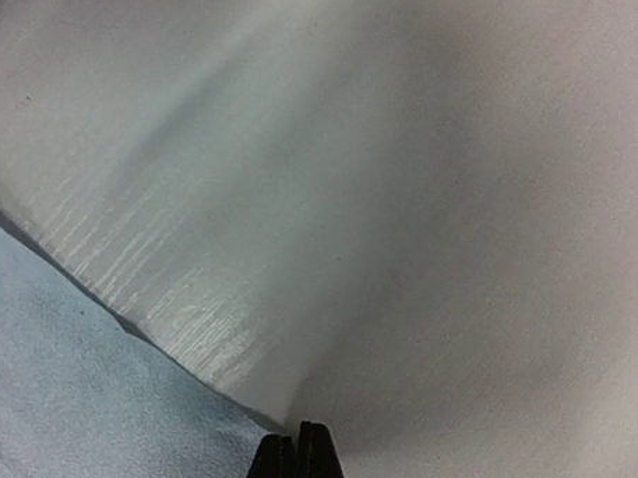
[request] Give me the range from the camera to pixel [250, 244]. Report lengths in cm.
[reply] 9.8 centimetres
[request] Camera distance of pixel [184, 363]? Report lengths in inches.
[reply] 3.9 inches
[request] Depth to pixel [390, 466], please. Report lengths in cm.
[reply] 9.9 centimetres
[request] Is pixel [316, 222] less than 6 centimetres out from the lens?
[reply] No
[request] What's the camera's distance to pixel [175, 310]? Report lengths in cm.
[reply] 9.8 centimetres
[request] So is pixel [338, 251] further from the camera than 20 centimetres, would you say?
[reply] No
